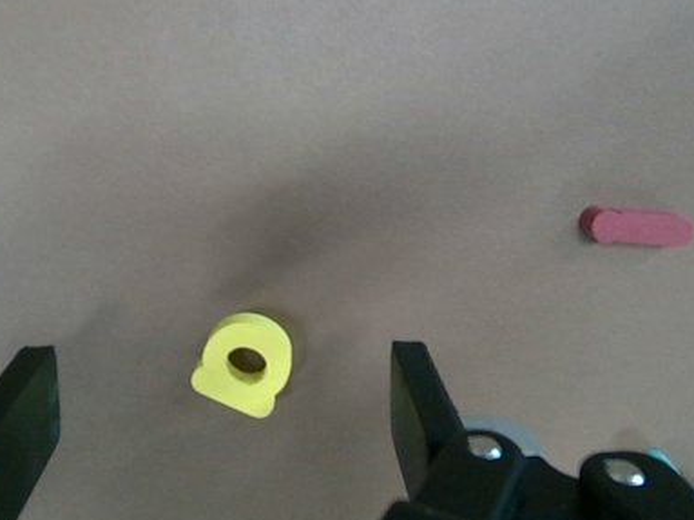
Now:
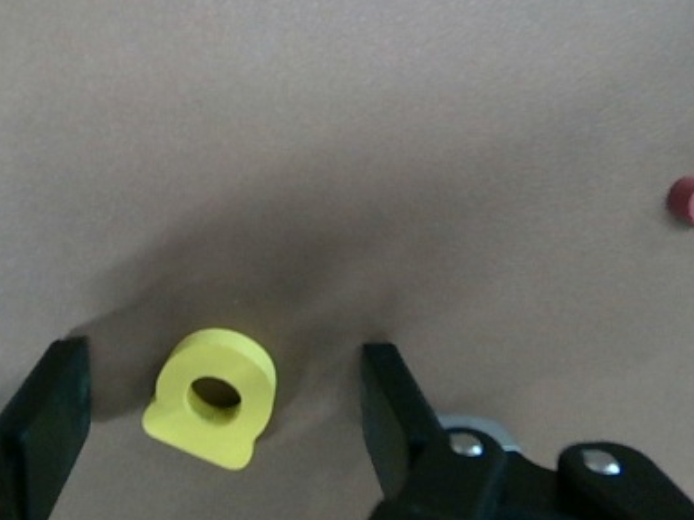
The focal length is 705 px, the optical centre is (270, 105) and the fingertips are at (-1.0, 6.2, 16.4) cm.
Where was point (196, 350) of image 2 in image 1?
[234, 328]
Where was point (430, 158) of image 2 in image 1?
[409, 188]
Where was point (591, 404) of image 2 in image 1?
[524, 373]
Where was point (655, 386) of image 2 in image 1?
[570, 360]
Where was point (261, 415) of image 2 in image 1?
[281, 378]
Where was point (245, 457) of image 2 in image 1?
[268, 409]
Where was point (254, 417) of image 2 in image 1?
[276, 379]
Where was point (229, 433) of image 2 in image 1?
[256, 391]
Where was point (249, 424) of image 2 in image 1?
[271, 384]
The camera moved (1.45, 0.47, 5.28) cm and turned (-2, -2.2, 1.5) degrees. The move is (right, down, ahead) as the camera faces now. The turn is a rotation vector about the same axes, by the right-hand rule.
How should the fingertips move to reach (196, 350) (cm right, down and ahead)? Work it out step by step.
In image 1: (234, 328)
Lens distortion: small
With the camera's turn undone = (234, 328) rotated by (2, 2.2, -1.5) degrees = (267, 301)
Shift in x = 267 - 196 = 71 px
Pixels from centre = 267 - 270 = -3 px
Depth = (focal length * move right - pixels from centre * move ahead) / shift = (705 * 1.45 - (-3) * 5.28) / 71 = (1022.25 - (-15.84)) / 71 = 1038.09 / 71 = 14.6 cm
Right of the camera = (x - centre x) * depth / focal length = (196 - 270) * 14.6 / 705 = -1.5 cm
Down from the camera = (y - centre y) * depth / focal length = (350 - 105) * 14.6 / 705 = 5.1 cm
From the fingertips = (right, down, depth) - fingertips = (-1.5, 5.1, 14.6) - (-1.0, 6.2, 16.4) = (-0.5, -1.1, -1.8) cm
Between the fingers? maybe
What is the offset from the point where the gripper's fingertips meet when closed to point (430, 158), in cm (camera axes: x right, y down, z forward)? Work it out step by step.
In image 1: (409, 188)
Lens distortion: small
With the camera's turn undone = (409, 188) rotated by (2, 2.2, -1.5) degrees = (439, 160)
Shift in x = 439 - 430 = 9 px, too small to triangulate
Depth: about 14.6 cm
Right of the camera = (x - centre x) * depth / focal length = (430 - 270) * 14.6 / 705 = 3.3 cm
Down from the camera = (y - centre y) * depth / focal length = (158 - 105) * 14.6 / 705 = 1.1 cm
From the fingertips = (right, down, depth) - fingertips = (3.3, 1.1, 14.6) - (-1.0, 6.2, 16.4) = (4.3, -5.1, -1.8) cm
Between the fingers? no
